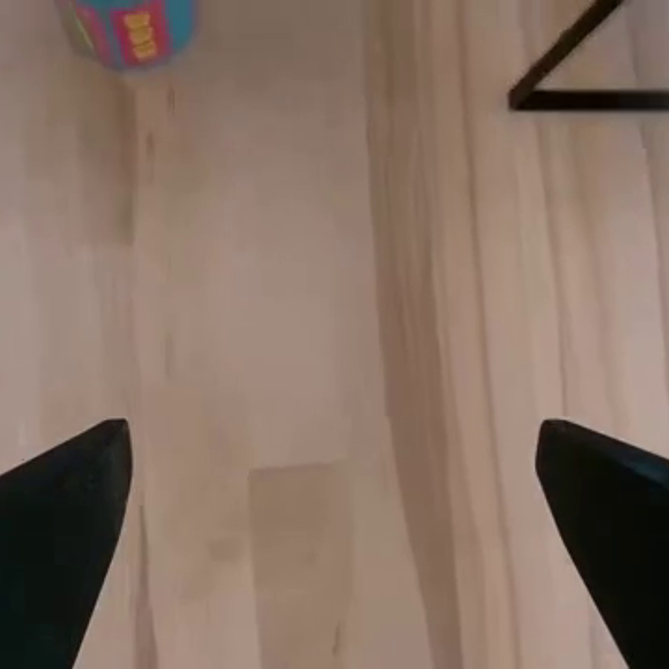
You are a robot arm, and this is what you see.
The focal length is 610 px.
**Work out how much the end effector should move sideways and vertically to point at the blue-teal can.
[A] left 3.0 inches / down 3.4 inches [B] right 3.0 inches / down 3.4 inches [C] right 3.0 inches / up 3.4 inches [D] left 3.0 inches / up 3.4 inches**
D

